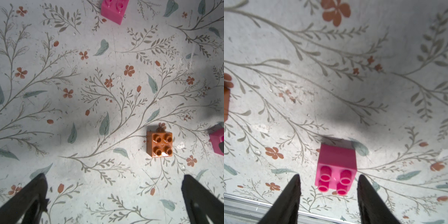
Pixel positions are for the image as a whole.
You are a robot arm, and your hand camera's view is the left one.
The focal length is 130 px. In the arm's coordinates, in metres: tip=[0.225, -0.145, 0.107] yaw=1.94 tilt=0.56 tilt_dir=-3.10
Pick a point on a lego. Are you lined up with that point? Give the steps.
Lego: pixel (159, 144)
Where the gripper would land: (105, 149)
Gap right in the picture ≈ 0.073 m
Gap up in the picture ≈ 0.007 m
Picture right, in the arm's axes = (cos(yaw), sin(yaw)) = (cos(1.94), sin(1.94)) = (-0.361, 0.933)
Picture up, in the arm's axes = (-sin(yaw), cos(yaw)) = (-0.933, -0.361)
Move = gap right × picture right + gap up × picture up = 0.073 × (-0.361, 0.933) + 0.007 × (-0.933, -0.361) = (-0.033, 0.066) m
Goal = tip + move = (0.225, -0.145) + (-0.033, 0.066) = (0.192, -0.079) m
Length of the move = √((-0.033)² + 0.066²) = 0.074 m
Lined up (within 0.02 m)? 0.074 ≥ 0.02, so no
